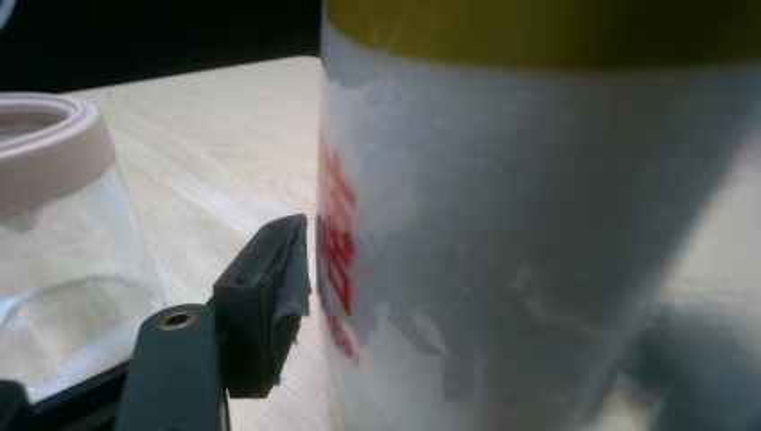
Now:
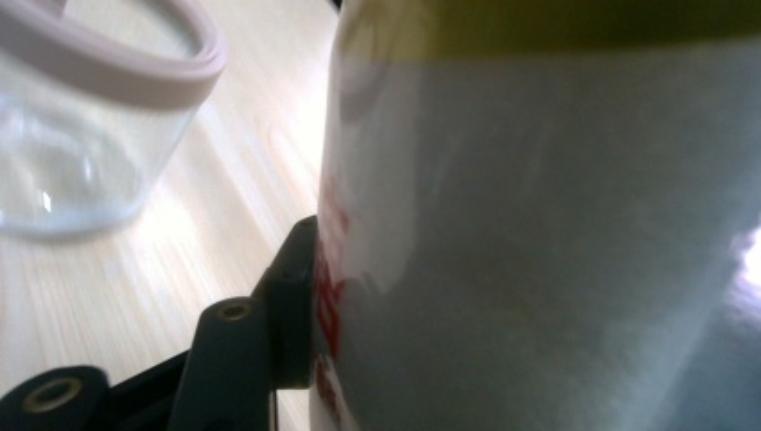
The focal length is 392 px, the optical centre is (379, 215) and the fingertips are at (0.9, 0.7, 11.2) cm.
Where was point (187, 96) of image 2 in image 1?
[83, 160]
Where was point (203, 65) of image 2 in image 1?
[65, 128]
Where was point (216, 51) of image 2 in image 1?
[78, 114]
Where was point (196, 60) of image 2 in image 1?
[53, 128]
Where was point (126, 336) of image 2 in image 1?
out of view
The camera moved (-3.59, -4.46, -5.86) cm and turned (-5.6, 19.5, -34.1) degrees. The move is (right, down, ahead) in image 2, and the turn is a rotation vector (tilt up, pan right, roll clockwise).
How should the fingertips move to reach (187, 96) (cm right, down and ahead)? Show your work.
Same point in image 1: (83, 160)
Lens distortion: small
With the camera's turn undone = (83, 160) rotated by (5.6, -19.5, 34.1) degrees = (-75, -190)
Shift in y = -190 - 96 = -286 px
Pixels from centre = -190 - 215 = -405 px
Depth = (focal length * move down - pixels from centre * move ahead) / shift = (392 * (-4.46) - (-405) * (-5.86)) / (-286) = (-1748.32 - 2373.3) / (-286) = -4121.62 / (-286) = 14.4 cm
Right of the camera = (x - centre x) * depth / focal length = (187 - 379) * 14.4 / 392 = -7.1 cm
Down from the camera = (y - centre y) * depth / focal length = (96 - 215) * 14.4 / 392 = -4.4 cm
Offset = (right, down, depth) - fingertips = (-7.1, -4.4, 14.4) - (0.9, 0.7, 11.2) = (-8.0, -5.1, 3.2) cm
Between the fingers? no
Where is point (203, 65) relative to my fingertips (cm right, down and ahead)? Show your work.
Same point in image 1: (65, 128)
Lens distortion: small
With the camera's turn undone = (65, 128) rotated by (5.6, -19.5, 34.1) degrees = (-79, -253)
Shift in y = -253 - 65 = -318 px
Pixels from centre = -253 - 215 = -468 px
Depth = (focal length * move down - pixels from centre * move ahead) / shift = (392 * (-4.46) - (-468) * (-5.86)) / (-318) = (-1748.32 - 2742.48) / (-318) = -4490.8 / (-318) = 14.1 cm
Right of the camera = (x - centre x) * depth / focal length = (203 - 379) * 14.1 / 392 = -6.3 cm
Down from the camera = (y - centre y) * depth / focal length = (65 - 215) * 14.1 / 392 = -5.4 cm
Offset = (right, down, depth) - fingertips = (-6.3, -5.4, 14.1) - (0.9, 0.7, 11.2) = (-7.2, -6.1, 2.9) cm
Between the fingers? no
